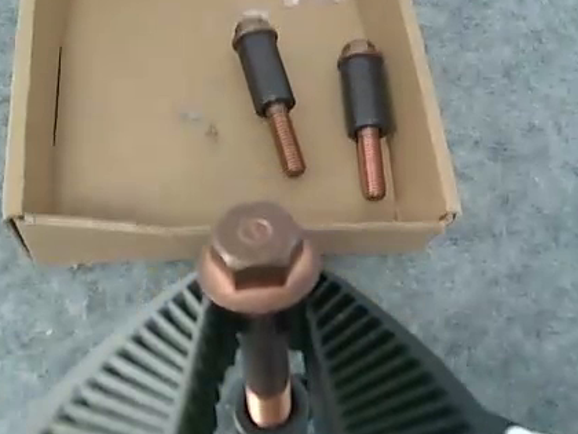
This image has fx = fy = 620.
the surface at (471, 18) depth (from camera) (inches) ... 12
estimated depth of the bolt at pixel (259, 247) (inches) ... 4
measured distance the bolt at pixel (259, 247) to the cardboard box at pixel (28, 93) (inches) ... 6
